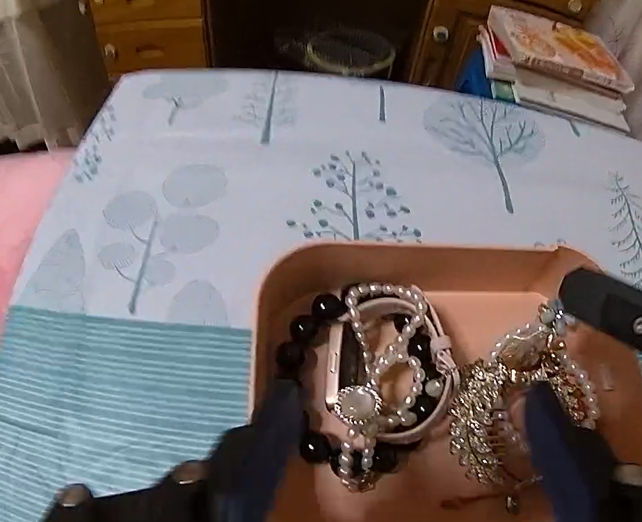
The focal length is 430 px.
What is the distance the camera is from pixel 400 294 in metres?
0.199

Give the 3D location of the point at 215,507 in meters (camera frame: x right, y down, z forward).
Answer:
(-0.023, 0.047, 0.072)

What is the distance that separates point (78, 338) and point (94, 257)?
0.171 feet

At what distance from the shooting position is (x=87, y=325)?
0.219m

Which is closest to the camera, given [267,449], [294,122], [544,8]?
[267,449]

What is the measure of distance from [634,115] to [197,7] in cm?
96.4

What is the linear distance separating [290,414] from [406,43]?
3.648 feet

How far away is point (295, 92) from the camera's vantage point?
12.39 inches

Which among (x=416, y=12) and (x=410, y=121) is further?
(x=416, y=12)

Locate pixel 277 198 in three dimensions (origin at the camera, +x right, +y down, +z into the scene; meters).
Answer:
(-0.028, -0.039, 0.262)

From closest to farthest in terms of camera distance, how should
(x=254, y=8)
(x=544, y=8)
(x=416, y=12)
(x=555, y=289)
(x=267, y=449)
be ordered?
(x=267, y=449) < (x=555, y=289) < (x=544, y=8) < (x=416, y=12) < (x=254, y=8)

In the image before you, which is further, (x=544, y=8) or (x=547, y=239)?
(x=544, y=8)

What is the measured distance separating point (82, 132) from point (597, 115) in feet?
4.305

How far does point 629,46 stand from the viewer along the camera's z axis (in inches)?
23.72

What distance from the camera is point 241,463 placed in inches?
3.28

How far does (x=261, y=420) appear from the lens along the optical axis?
0.326ft

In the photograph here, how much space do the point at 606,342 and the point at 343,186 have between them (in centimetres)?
18.0

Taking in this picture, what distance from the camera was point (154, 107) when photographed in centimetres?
30.9

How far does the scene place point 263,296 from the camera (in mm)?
181

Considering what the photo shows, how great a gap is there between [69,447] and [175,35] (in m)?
1.000

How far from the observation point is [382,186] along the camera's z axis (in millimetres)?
268

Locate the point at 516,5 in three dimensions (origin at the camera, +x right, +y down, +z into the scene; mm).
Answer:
(379, -550, 716)

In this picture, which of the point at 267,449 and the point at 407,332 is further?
the point at 407,332
